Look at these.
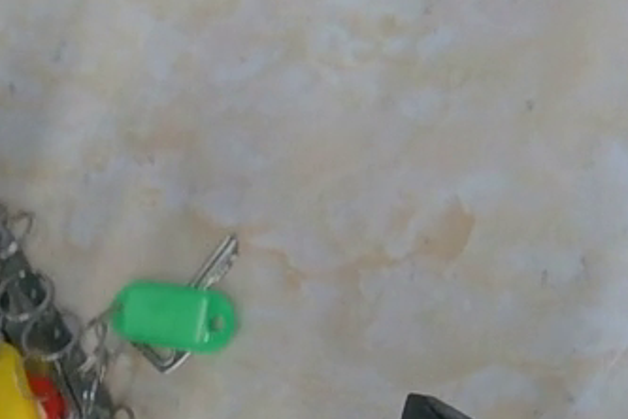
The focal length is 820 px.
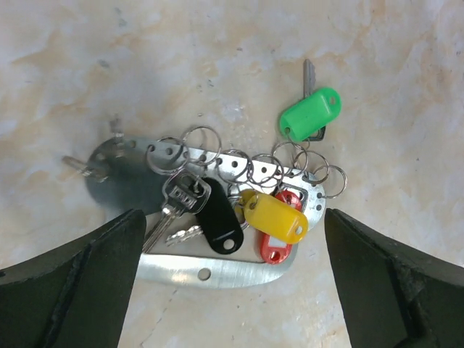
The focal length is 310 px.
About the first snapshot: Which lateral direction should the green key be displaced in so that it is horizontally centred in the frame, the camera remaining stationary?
Right.

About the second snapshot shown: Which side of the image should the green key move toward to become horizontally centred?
Left.

